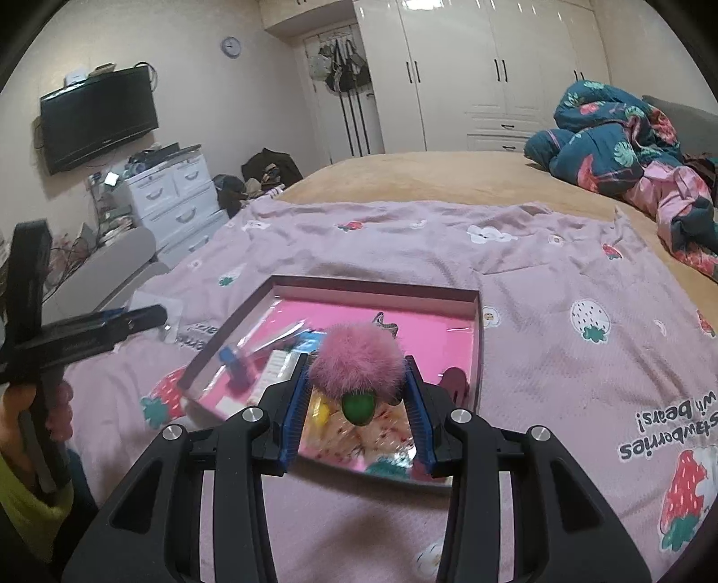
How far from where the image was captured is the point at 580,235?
1.352 feet

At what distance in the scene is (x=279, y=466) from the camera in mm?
64

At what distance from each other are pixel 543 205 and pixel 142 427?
0.84 m

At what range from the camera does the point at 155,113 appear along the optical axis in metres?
1.07

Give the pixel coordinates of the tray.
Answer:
(476, 341)

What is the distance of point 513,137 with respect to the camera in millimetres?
1887

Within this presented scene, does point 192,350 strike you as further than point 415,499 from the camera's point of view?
Yes

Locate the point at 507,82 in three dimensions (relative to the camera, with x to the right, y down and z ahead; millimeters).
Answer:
(1316, -1857, 1587)

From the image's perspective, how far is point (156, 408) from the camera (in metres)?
0.26

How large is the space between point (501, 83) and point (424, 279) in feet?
8.17

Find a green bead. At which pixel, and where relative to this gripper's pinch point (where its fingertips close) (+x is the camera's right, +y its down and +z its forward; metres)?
(358,406), offset (0.000, 0.004, -0.035)

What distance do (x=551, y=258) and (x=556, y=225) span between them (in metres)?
0.15

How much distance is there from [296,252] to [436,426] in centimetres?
48.2

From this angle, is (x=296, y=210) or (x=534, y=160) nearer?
(x=296, y=210)

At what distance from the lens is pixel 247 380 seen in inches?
11.39

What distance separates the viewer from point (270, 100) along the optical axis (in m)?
2.18

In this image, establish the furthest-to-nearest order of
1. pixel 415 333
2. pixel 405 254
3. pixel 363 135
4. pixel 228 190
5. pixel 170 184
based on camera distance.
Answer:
pixel 363 135
pixel 228 190
pixel 170 184
pixel 405 254
pixel 415 333

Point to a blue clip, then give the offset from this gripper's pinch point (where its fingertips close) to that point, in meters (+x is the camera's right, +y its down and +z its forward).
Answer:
(234, 359), offset (-0.133, 0.033, 0.142)

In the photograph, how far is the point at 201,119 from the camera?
152.5 cm

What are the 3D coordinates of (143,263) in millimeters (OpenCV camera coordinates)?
(-1013, -147, 1016)
